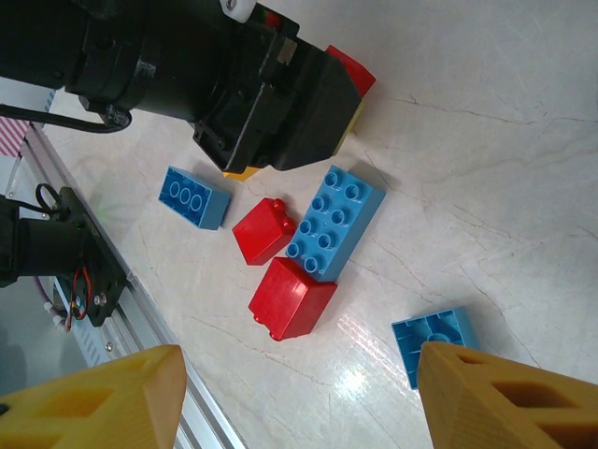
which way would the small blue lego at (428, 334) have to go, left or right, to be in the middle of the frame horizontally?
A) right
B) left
B) left
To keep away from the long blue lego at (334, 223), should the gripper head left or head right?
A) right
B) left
B) left
